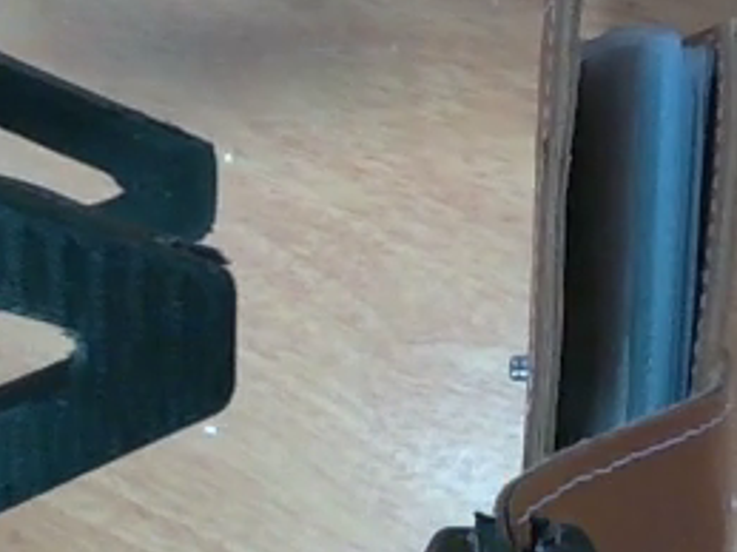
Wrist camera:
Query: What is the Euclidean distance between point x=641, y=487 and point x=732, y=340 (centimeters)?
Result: It comes to 9.1 cm.
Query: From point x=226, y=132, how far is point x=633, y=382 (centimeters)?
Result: About 11.5 cm apart.
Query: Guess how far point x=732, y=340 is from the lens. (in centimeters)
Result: 19.5 cm, roughly.
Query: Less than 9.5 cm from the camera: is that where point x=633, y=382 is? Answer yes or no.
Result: No.
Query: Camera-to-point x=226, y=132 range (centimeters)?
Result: About 25.0 cm from the camera.
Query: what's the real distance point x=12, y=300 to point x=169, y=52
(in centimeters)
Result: My estimate is 16.0 cm.
